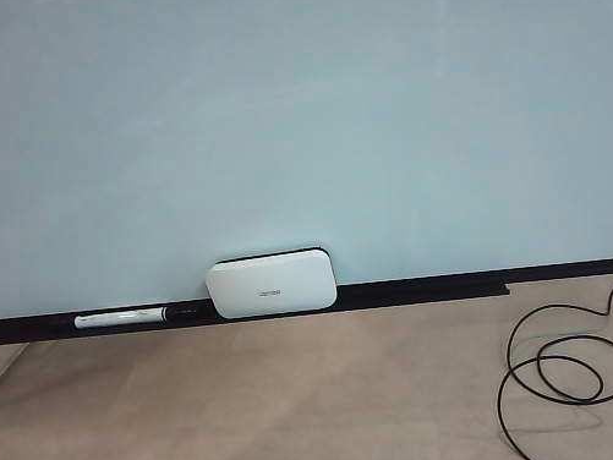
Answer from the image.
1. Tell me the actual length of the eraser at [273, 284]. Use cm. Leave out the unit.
13.1
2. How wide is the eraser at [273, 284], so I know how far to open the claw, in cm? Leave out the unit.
6.0
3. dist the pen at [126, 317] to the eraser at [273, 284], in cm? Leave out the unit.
18.1
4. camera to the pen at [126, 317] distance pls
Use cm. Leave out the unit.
60.7
